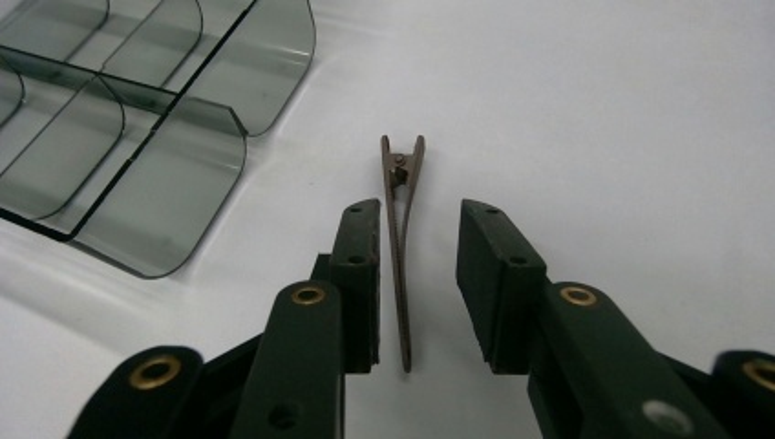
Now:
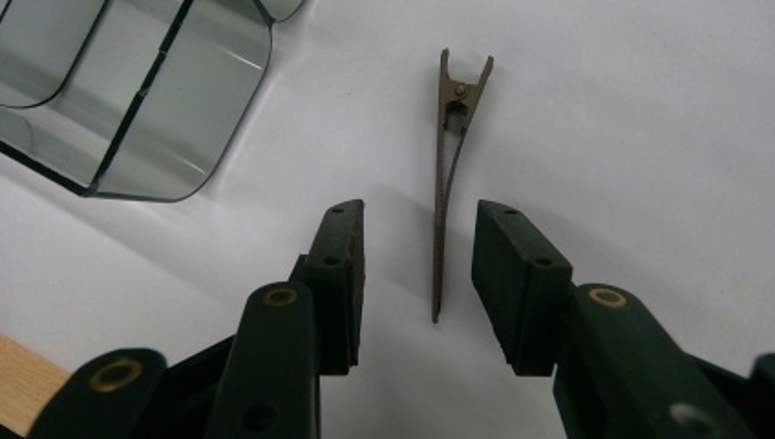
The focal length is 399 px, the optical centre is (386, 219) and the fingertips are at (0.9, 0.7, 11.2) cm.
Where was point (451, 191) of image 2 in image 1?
[406, 247]
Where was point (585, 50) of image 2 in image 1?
[498, 130]
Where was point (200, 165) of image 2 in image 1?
[177, 251]
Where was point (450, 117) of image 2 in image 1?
[397, 189]
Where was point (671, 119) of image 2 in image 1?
[583, 168]
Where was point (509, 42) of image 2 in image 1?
[436, 132]
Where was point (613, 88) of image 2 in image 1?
[528, 152]
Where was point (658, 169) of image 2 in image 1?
[586, 206]
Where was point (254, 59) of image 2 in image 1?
[231, 163]
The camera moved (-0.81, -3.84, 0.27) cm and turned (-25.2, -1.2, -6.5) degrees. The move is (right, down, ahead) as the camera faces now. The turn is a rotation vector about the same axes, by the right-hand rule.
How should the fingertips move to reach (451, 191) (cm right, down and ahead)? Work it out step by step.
Match in image 1: (406, 247)
Lens distortion: small
With the camera's turn undone = (406, 247) rotated by (25.2, 1.2, 6.5) degrees = (423, 68)
Disparity in y = 68 − 191 = -123 px
Pixels from centre = 68 − 219 = -151 px
Depth = (focal length × move down − pixels from centre × move ahead) / disparity = (399 × (-3.84) − (-151) × 0.27) / (-123) = (-1532.16 − (-40.77)) / (-123) = -1491.39 / (-123) = 12.1 cm
Right of the camera = (x − centre x) × depth / focal length = (451 − 386) × 12.1 / 399 = 2.0 cm
Down from the camera = (y − centre y) × depth / focal length = (191 − 219) × 12.1 / 399 = -0.8 cm
Offset = (right, down, depth) − fingertips = (2.0, -0.8, 12.1) − (0.9, 0.7, 11.2) = (1.1, -1.5, 0.9) cm
Would closing now pinch that exact spot? maybe
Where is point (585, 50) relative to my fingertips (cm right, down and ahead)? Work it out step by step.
Match in image 1: (498, 130)
Lens distortion: small
With the camera's turn undone = (498, 130) rotated by (25.2, 1.2, 6.5) degrees = (557, -72)
Disparity in y = -72 − 50 = -122 px
Pixels from centre = -72 − 219 = -291 px
Depth = (focal length × move down − pixels from centre × move ahead) / disparity = (399 × (-3.84) − (-291) × 0.27) / (-122) = (-1532.16 − (-78.57)) / (-122) = -1453.59 / (-122) = 11.9 cm
Right of the camera = (x − centre x) × depth / focal length = (585 − 386) × 11.9 / 399 = 5.9 cm
Down from the camera = (y − centre y) × depth / focal length = (50 − 219) × 11.9 / 399 = -5.0 cm
Offset = (right, down, depth) − fingertips = (5.9, -5.0, 11.9) − (0.9, 0.7, 11.2) = (5.0, -5.7, 0.7) cm
Would closing now pinch that exact spot? no
